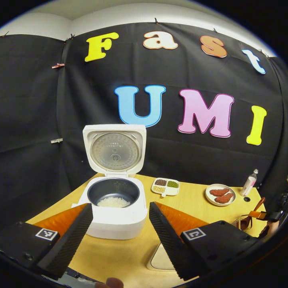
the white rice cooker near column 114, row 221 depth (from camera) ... 26.8 cm.
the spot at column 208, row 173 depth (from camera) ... 79.4 cm.
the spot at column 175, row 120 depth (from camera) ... 75.0 cm.
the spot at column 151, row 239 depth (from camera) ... 35.0 cm.
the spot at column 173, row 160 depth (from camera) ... 83.2 cm.
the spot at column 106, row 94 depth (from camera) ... 78.0 cm.
